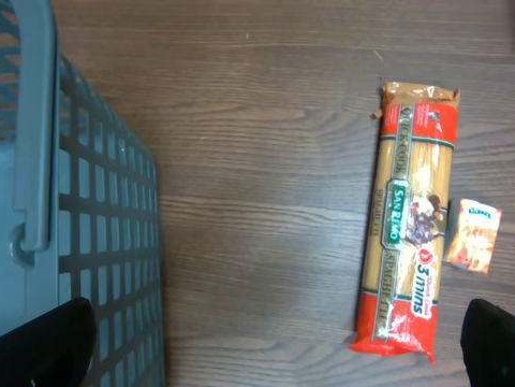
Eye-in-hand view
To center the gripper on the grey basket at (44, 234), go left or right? left
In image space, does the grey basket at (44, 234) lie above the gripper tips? yes
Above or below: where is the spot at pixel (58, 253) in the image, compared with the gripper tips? above
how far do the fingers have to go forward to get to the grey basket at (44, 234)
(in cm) 6.9 cm
